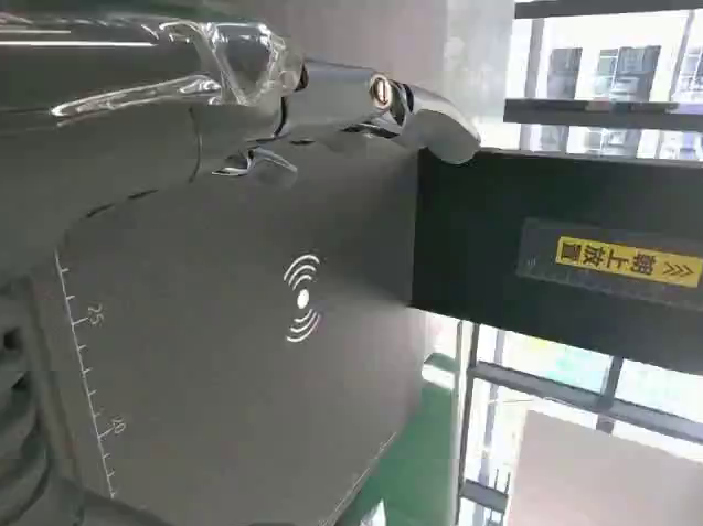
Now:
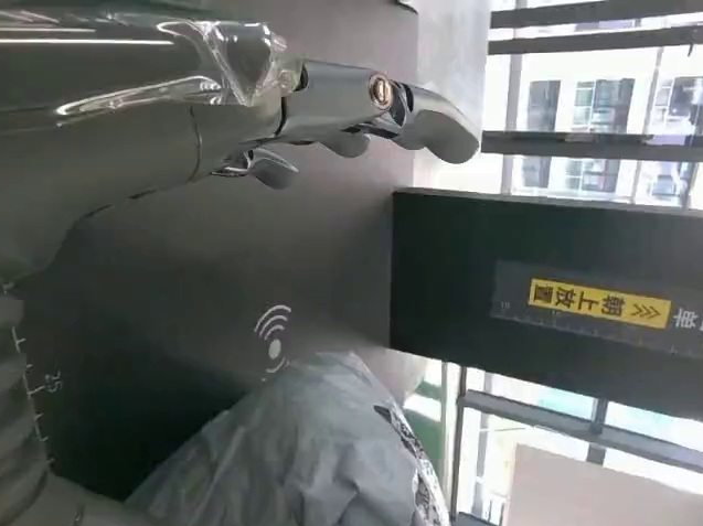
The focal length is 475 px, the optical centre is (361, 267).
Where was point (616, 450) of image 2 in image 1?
[625, 423]
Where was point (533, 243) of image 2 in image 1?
[563, 199]
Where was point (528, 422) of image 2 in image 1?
[537, 394]
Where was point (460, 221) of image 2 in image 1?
[488, 177]
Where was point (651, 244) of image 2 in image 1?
[687, 200]
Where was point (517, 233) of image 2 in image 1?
[546, 189]
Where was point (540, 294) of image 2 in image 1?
[567, 253]
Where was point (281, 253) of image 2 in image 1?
[310, 202]
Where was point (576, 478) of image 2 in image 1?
[584, 449]
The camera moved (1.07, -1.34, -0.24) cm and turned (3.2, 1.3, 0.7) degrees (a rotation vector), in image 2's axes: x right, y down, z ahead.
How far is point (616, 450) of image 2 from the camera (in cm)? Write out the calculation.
Match in image 1: (625, 423)
Lens distortion: small
Corrected for the turn = (625, 423) rotated by (-3.2, -1.3, -0.7) degrees = (618, 448)
Parallax in x = 618 - 616 = 2 px, too small to triangulate
Depth by eye ≈ 225.5 cm
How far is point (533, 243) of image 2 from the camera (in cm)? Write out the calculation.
Match in image 1: (563, 199)
Lens distortion: small
Corrected for the turn = (563, 199) rotated by (-3.2, -1.3, -0.7) degrees = (548, 224)
Parallax in y = 224 - 243 = -19 px
Pixels from centre = 224 - 267 = -43 px
Depth = (focal length · move down - pixels from centre · move ahead) / parallax = (475 · (-1.34) - (-43) · (-0.24)) / (-19) = (-636.5 - 10.32) / (-19) = -646.82 / (-19) = 34.0 cm
